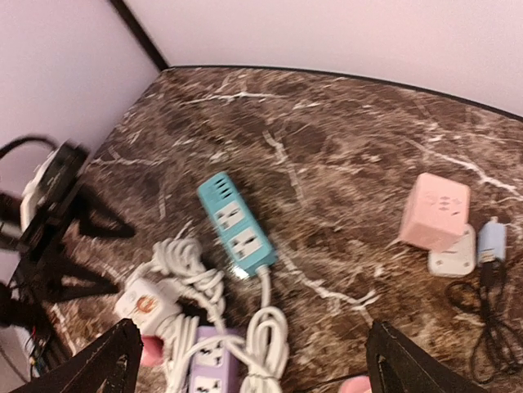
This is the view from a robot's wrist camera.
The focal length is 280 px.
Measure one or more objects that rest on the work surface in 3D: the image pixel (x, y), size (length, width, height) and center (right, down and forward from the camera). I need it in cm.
- pink cube power adapter: [435, 214], [6.8, 6.5, 8.1], [19.2, 2.7, 27.6] cm

